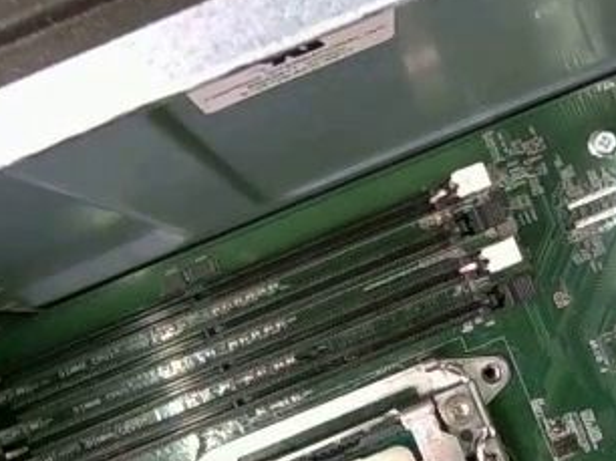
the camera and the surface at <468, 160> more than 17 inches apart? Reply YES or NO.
NO

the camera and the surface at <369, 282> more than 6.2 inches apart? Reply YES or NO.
YES

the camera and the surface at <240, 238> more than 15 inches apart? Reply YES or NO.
NO

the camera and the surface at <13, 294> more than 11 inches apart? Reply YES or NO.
NO

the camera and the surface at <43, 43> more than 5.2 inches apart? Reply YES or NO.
NO

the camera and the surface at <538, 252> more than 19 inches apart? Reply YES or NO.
NO

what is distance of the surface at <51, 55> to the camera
around 2.9 inches

